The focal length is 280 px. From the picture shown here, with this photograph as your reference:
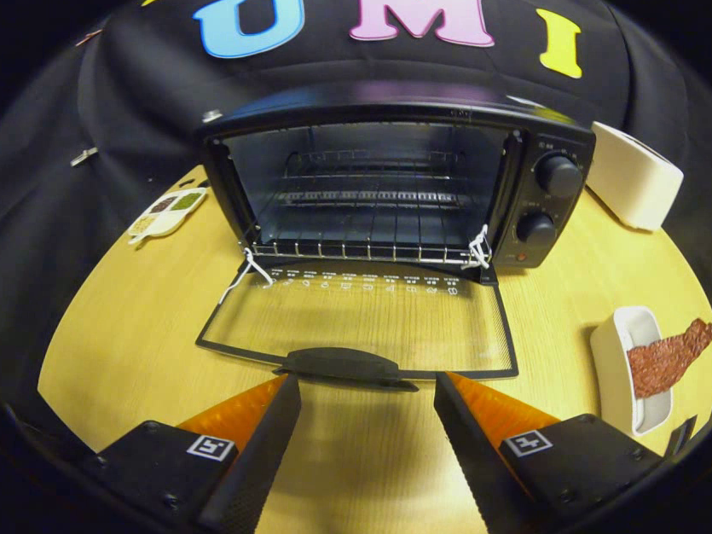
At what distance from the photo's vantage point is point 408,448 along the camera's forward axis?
6.75 inches

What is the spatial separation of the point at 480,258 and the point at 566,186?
0.11 meters

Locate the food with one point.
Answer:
[668, 357]

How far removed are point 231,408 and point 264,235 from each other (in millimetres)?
245

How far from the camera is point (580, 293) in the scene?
250 mm

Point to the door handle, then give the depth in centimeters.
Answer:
[344, 366], 22.4 centimeters

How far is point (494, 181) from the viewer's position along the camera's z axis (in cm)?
20.3

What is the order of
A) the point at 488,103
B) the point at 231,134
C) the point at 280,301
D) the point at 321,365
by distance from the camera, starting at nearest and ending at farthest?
1. the point at 488,103
2. the point at 231,134
3. the point at 321,365
4. the point at 280,301

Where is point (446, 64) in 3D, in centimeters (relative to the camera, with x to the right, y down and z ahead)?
(21.7, -57.6, 48.3)

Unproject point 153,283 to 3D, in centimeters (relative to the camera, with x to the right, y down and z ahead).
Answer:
(-30.2, 2.8, 33.7)

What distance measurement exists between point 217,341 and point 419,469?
23.8cm

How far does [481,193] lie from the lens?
0.24 metres

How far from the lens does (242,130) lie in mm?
187

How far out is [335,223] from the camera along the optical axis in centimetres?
33.6

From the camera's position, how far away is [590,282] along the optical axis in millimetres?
257

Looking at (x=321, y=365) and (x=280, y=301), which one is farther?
(x=280, y=301)

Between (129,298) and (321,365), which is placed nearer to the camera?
(321,365)

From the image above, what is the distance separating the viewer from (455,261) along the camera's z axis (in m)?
0.26

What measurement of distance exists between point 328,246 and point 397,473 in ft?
0.82
